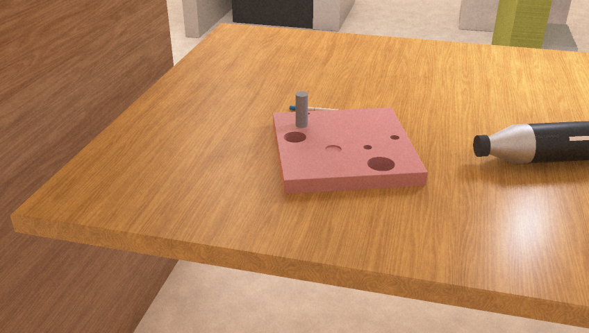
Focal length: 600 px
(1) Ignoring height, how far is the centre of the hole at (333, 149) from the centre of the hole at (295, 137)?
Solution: 6.4 cm
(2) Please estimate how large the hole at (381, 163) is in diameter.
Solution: 3.7 cm
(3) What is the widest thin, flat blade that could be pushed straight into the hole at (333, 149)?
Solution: 2.3 cm
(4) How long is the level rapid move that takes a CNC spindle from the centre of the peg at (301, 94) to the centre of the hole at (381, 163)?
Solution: 15.4 cm
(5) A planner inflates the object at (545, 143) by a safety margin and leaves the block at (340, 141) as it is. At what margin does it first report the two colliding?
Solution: 8.5 cm
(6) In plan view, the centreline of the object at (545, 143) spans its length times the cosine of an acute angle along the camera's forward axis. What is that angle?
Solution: 84°
